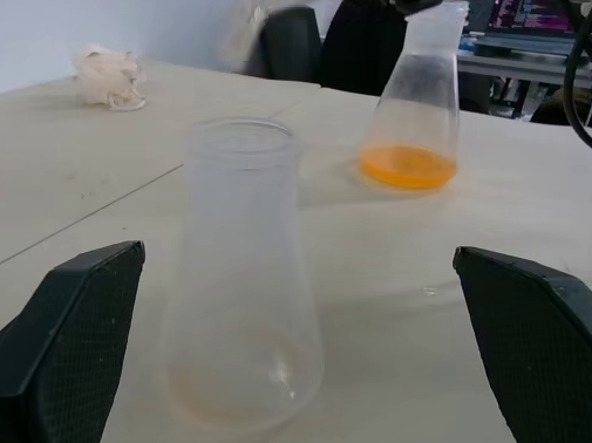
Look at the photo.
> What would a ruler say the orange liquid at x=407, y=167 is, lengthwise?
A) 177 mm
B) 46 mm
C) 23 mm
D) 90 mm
D) 90 mm
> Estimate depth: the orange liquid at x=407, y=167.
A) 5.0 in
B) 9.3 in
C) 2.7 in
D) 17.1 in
D) 17.1 in
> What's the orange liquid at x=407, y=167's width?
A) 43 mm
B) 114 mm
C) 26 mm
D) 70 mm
A) 43 mm
